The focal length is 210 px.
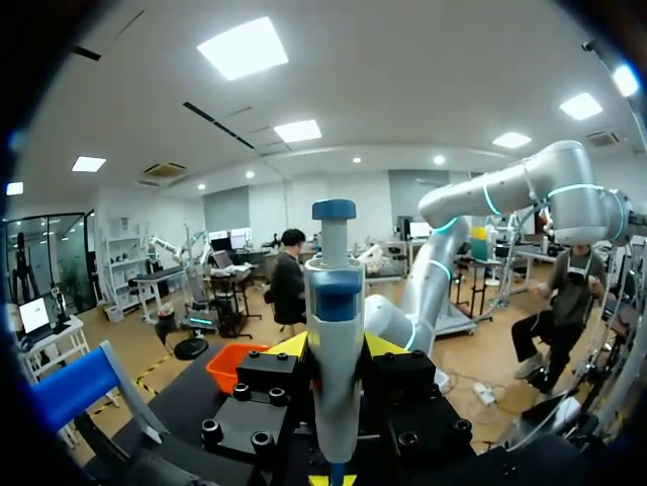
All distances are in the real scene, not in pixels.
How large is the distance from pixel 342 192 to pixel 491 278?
392.2cm

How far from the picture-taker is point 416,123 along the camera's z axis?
257.5 cm

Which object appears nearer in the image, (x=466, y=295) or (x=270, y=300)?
(x=270, y=300)

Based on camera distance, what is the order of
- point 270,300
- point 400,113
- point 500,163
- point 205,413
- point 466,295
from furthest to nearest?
point 500,163 > point 466,295 > point 400,113 > point 270,300 > point 205,413

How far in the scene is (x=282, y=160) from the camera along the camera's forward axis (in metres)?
3.741

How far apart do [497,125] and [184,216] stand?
7196 millimetres

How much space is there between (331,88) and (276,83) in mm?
580

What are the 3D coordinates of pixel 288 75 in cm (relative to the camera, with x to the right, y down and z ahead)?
(-42.6, -166.5, 146.2)

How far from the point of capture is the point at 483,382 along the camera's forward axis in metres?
1.110

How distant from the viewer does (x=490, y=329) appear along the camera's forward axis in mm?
1806

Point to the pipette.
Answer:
(335, 335)

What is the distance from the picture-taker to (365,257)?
2345 millimetres

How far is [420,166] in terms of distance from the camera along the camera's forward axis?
4647 millimetres

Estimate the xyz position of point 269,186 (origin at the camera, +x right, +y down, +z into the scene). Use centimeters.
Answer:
(-167.7, -173.1, 521.4)

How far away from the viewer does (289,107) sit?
2.091m

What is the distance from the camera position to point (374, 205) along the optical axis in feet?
16.871

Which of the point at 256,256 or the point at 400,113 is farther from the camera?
the point at 256,256

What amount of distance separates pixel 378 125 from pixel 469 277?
3.408m
